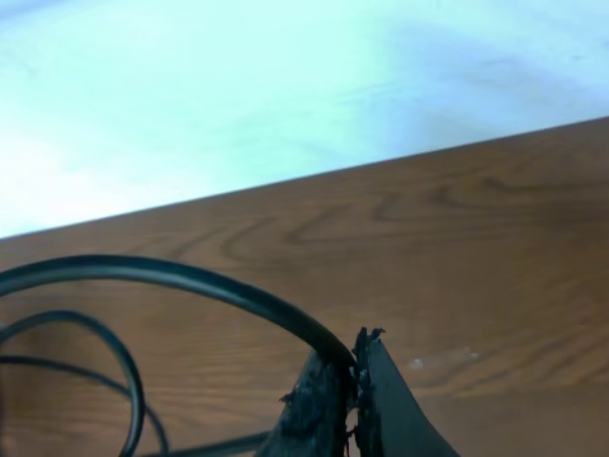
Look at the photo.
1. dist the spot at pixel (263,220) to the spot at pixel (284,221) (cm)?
3.7 cm.
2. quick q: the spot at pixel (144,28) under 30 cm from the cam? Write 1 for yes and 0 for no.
0
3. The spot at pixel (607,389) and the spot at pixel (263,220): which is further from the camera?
The spot at pixel (263,220).
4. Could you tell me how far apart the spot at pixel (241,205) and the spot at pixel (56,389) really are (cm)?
38.2 cm.
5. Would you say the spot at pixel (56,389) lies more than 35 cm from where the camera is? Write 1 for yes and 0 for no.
1
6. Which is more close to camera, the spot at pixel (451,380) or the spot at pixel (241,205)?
The spot at pixel (451,380).
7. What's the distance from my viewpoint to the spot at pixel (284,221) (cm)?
64.7 cm.
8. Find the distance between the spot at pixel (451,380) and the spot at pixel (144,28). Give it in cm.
51.7 cm.
